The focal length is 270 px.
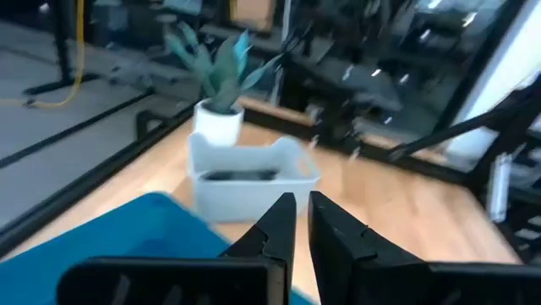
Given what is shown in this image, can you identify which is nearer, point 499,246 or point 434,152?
point 499,246

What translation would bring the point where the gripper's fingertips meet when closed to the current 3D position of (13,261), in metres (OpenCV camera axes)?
(-0.230, 0.071, 0.120)

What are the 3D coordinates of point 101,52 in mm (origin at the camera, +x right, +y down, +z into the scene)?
(-2062, -1229, 3250)

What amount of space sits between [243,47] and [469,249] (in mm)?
583

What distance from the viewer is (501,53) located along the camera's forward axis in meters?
2.60

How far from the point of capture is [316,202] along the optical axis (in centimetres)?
9.2

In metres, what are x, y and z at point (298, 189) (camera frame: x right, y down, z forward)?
(0.039, 0.052, 0.417)

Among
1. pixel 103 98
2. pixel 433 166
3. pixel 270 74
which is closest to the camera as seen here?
pixel 433 166

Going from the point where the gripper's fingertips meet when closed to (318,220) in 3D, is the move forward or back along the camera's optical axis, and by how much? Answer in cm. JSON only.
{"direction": "back", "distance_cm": 3.0}

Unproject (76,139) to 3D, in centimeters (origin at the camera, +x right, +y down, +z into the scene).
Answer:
(-143.2, -11.2, 197.5)

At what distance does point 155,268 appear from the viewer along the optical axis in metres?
0.03

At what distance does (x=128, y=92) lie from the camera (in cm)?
285.5

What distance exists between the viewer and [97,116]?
234.1cm

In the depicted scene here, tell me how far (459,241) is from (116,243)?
0.57 metres

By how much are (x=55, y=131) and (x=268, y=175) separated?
86.62 inches

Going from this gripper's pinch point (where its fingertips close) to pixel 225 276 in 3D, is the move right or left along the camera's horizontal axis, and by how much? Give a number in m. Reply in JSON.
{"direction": "left", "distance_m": 0.016}

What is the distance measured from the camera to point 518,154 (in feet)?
2.06

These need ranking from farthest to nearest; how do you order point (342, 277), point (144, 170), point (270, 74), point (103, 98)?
point (103, 98)
point (270, 74)
point (144, 170)
point (342, 277)

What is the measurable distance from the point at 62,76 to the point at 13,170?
165.3 cm

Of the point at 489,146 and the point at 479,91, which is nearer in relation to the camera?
the point at 489,146

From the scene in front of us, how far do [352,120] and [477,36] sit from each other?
3072 mm

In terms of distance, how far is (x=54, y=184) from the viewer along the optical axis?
157.0cm

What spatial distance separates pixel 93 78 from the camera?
9.749 ft

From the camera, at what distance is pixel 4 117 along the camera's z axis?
2019 mm

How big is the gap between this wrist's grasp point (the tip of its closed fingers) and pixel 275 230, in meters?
0.04

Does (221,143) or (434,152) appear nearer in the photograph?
(221,143)

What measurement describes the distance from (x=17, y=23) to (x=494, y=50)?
5.60m
